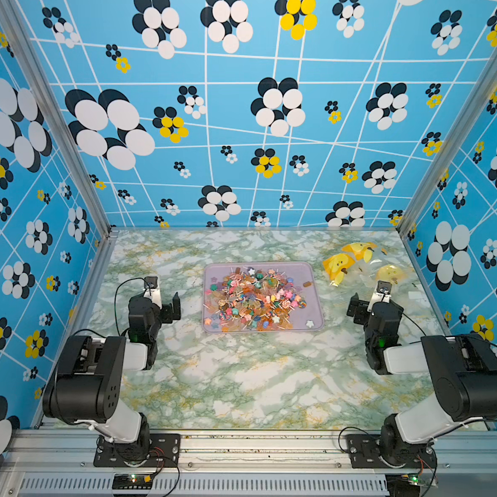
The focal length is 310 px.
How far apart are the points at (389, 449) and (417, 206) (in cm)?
83.1
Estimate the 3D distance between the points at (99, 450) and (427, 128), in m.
1.272
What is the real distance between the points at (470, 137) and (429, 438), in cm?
83.5
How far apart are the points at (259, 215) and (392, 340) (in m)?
0.671
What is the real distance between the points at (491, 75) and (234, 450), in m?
1.155
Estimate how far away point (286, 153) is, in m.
1.027
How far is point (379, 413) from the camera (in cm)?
81.0
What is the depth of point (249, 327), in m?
0.955
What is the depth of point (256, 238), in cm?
120.6
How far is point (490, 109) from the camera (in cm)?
83.9
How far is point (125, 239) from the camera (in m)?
1.203
